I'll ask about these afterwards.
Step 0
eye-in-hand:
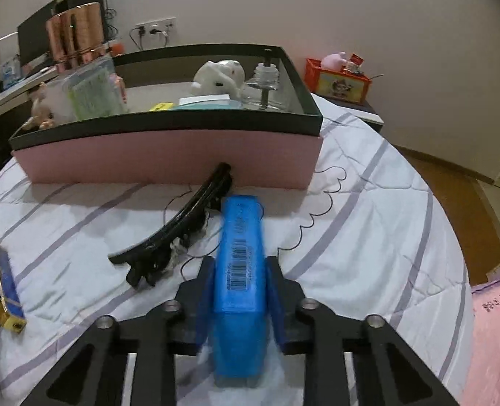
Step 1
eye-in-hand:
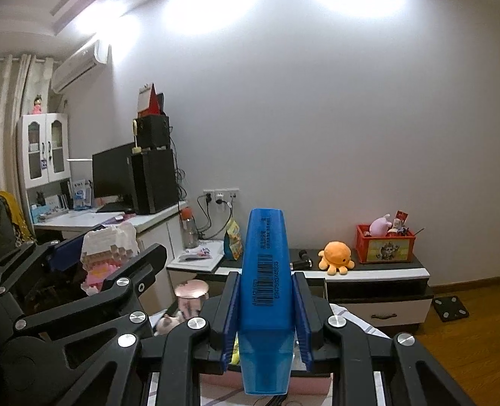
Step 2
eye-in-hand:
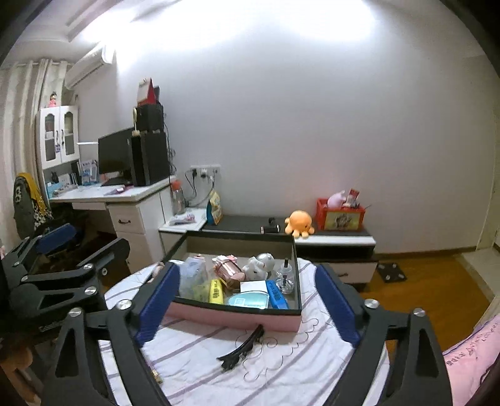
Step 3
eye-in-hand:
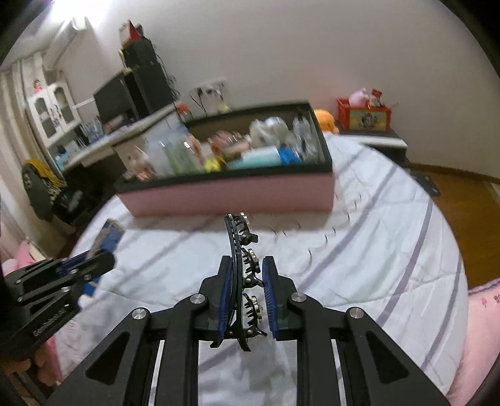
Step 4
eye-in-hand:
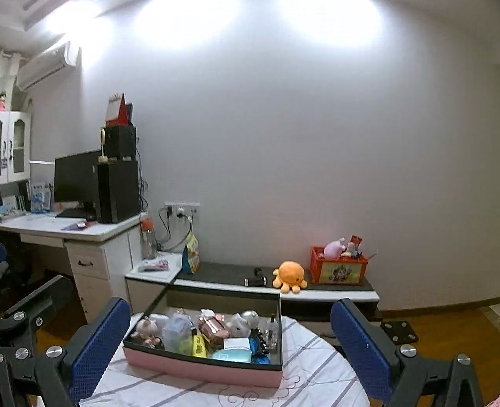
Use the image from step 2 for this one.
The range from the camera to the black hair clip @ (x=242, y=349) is 8.9 in.
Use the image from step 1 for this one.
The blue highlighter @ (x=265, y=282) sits 3.9 in from the camera.
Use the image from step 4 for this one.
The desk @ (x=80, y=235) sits 40.0 in from the camera.
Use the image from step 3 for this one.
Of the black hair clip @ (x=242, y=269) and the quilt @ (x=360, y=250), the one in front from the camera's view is the black hair clip.
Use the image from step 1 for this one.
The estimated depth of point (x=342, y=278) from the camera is 40.0 in.
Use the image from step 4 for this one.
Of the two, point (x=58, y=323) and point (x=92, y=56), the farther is point (x=92, y=56).
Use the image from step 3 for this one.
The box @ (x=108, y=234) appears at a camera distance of 5.6 in.
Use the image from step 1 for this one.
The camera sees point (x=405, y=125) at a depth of 43.7 in.
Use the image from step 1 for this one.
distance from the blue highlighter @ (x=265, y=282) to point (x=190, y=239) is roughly 56.0 in
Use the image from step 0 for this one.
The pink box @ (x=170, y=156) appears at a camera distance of 5.4 in.
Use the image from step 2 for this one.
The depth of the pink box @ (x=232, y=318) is 10.5 in.
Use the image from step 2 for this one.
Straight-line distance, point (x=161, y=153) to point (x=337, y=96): 52.3 in.
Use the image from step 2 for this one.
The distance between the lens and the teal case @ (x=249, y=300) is 11.5 in.
